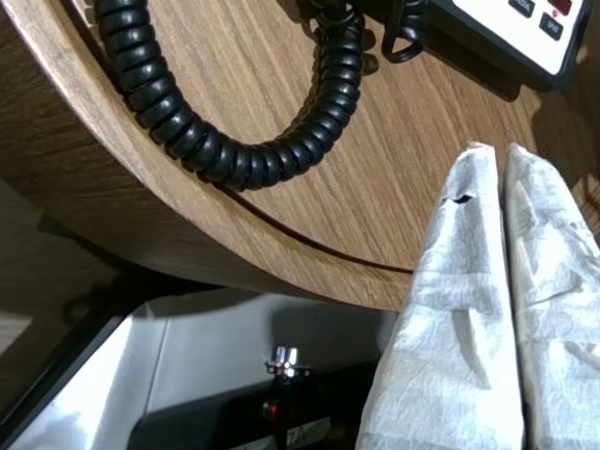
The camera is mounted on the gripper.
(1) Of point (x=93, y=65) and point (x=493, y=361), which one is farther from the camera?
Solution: point (x=93, y=65)
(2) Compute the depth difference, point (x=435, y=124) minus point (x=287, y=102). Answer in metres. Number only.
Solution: 0.044
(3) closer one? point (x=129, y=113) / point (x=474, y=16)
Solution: point (x=129, y=113)
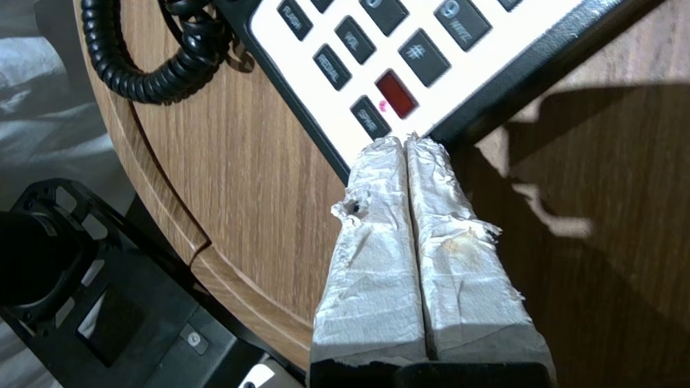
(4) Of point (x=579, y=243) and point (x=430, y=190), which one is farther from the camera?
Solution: point (x=579, y=243)
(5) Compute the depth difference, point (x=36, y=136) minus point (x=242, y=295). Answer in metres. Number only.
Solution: 0.255
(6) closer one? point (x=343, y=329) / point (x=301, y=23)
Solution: point (x=343, y=329)
